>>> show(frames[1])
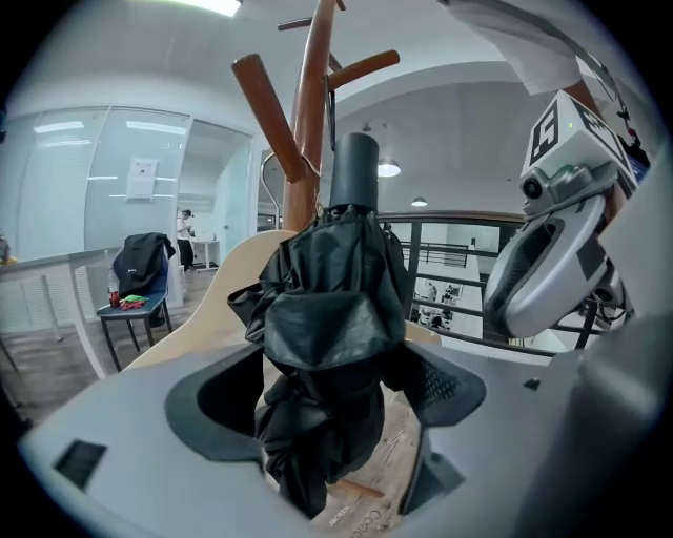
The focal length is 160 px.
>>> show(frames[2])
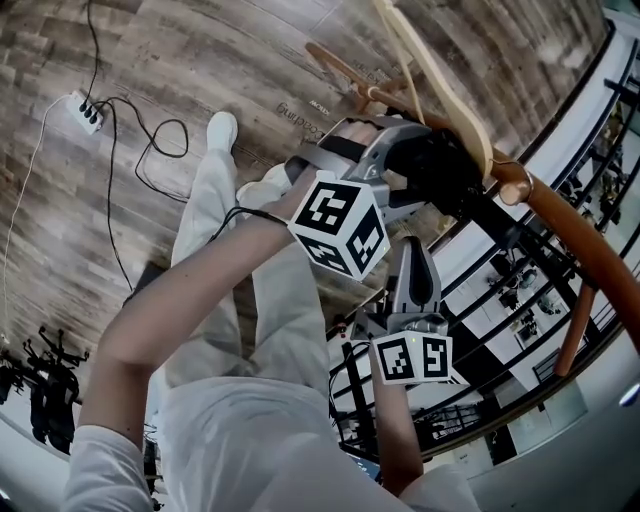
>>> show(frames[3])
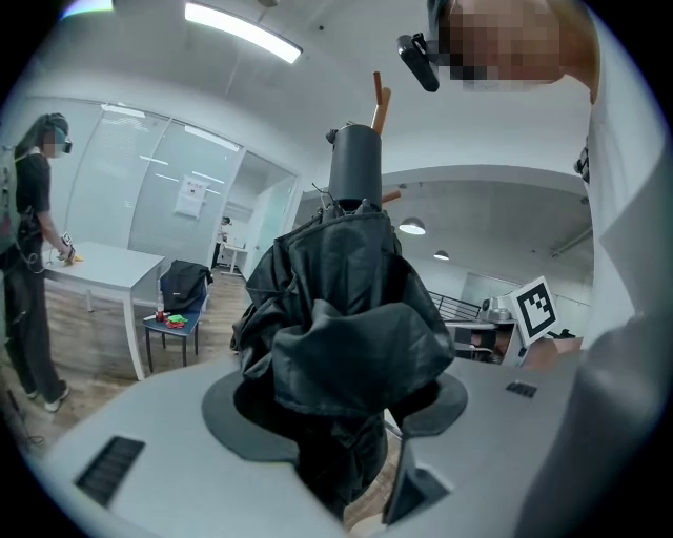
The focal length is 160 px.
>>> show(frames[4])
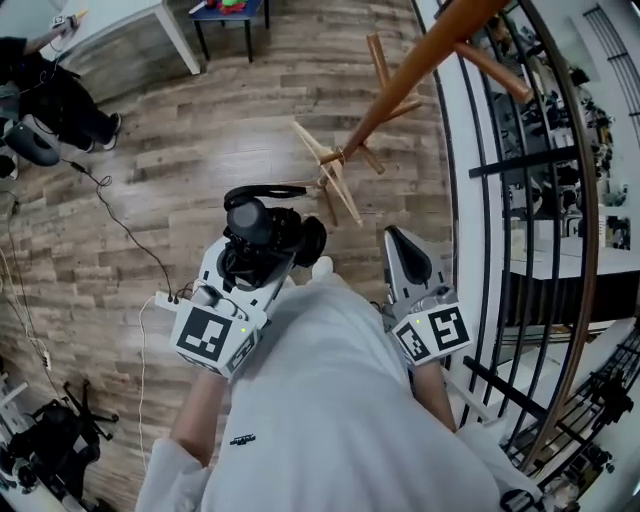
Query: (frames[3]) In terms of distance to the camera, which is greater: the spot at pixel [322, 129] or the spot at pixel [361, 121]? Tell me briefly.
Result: The spot at pixel [322, 129].
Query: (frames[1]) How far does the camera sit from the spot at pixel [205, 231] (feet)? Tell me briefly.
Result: Its depth is about 11.7 ft.
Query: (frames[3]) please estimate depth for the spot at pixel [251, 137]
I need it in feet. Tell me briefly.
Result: I'd say 5.7 ft.
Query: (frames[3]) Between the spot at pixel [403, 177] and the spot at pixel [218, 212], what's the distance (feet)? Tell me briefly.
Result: 7.4 ft
